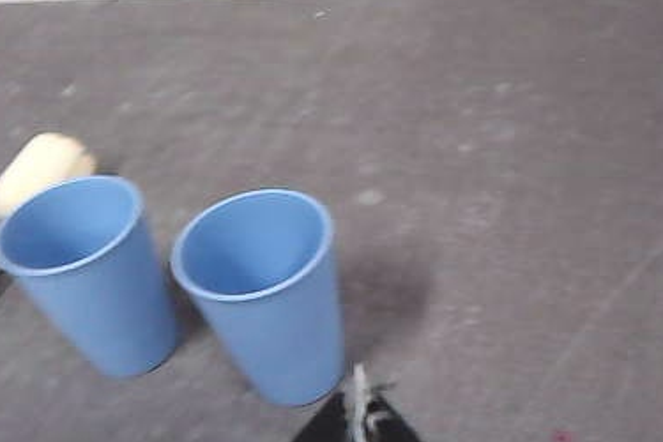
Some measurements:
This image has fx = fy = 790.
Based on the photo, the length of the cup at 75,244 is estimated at 11.8 cm.
